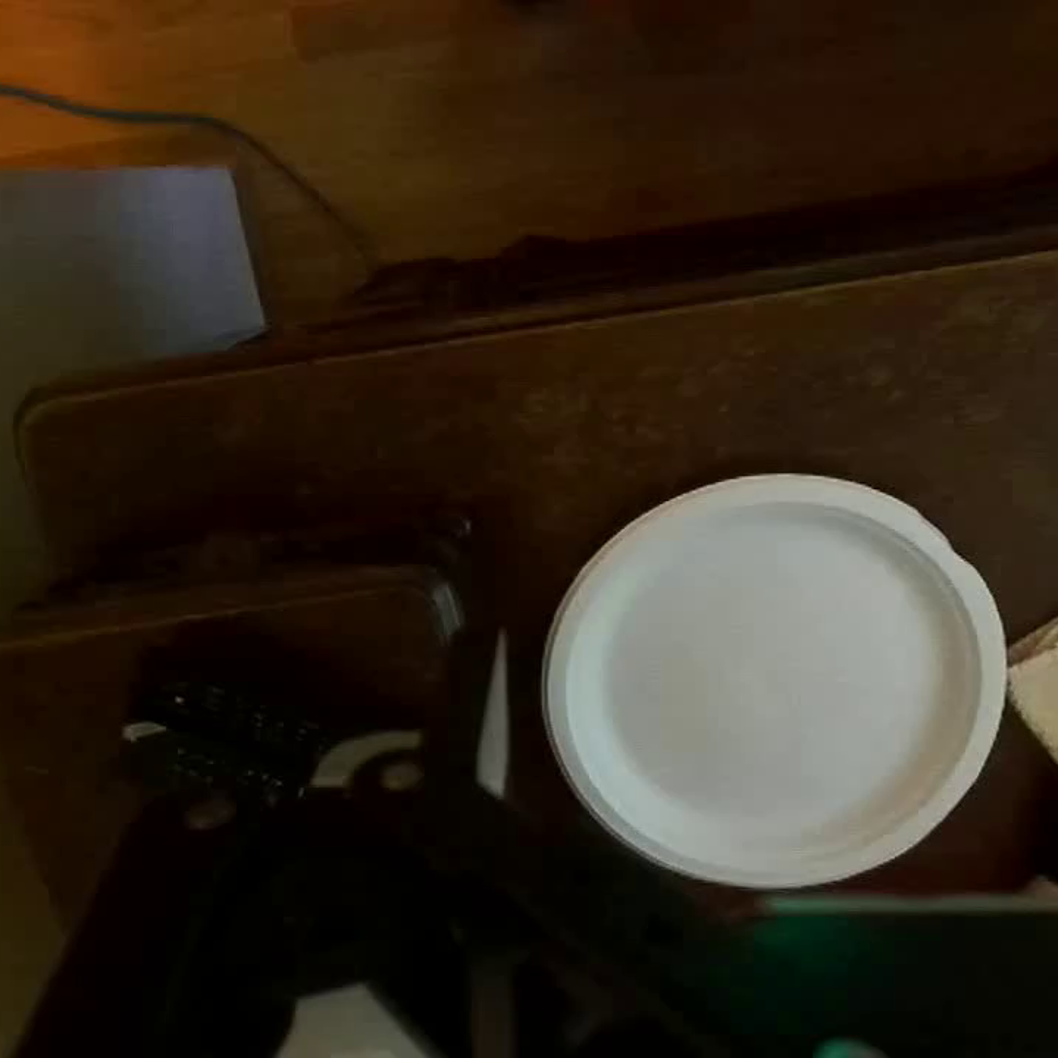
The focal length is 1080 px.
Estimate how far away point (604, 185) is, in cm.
136.3
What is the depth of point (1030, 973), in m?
0.09
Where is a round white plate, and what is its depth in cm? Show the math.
Position in the image: (775, 663)
Opposite edges: (545, 681), (1004, 681)
Size in the image = 1004 − 545 = 459 px
True size ≈ 25.5 cm
Depth = focal length × true size / size in the image = 1080 × 25.5 / 459 = 60.0 cm
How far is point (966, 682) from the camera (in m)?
0.60
